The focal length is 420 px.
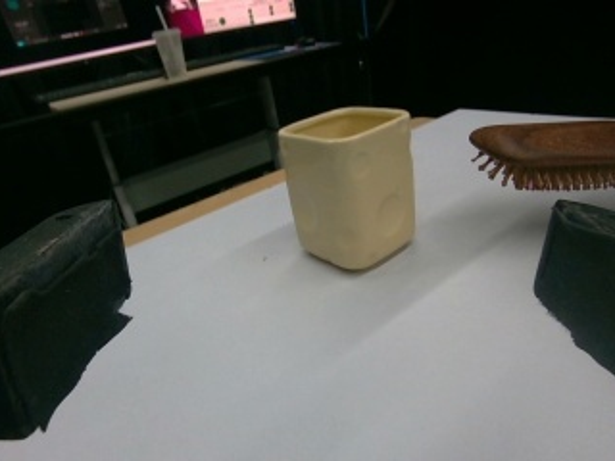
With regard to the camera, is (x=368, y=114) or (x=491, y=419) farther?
(x=368, y=114)

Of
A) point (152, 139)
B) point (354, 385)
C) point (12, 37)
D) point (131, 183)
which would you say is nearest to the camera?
point (354, 385)

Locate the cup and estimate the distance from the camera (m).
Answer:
(350, 185), 0.292 m

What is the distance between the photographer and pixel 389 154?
0.301 meters

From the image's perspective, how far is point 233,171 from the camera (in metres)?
1.929

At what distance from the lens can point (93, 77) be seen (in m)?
1.486

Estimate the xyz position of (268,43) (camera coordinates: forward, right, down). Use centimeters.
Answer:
(187.5, -17.8, -84.5)

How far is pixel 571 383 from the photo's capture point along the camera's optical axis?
215 mm

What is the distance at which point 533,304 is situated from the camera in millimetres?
272

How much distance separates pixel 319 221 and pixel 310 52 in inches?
47.20

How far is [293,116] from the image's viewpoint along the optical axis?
7.582 feet

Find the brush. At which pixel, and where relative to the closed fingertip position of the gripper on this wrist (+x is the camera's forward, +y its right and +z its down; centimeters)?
(573, 148), offset (19.8, 19.1, -5.5)

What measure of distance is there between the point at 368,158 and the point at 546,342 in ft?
0.517

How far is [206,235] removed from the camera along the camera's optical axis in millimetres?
443

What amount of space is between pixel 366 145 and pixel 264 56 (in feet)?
4.284

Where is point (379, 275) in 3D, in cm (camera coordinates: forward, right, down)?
(32.7, 5.6, 3.5)

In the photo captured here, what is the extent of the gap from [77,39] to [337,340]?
1620 mm

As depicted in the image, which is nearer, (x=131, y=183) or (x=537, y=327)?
(x=537, y=327)

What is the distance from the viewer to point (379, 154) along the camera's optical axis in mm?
295
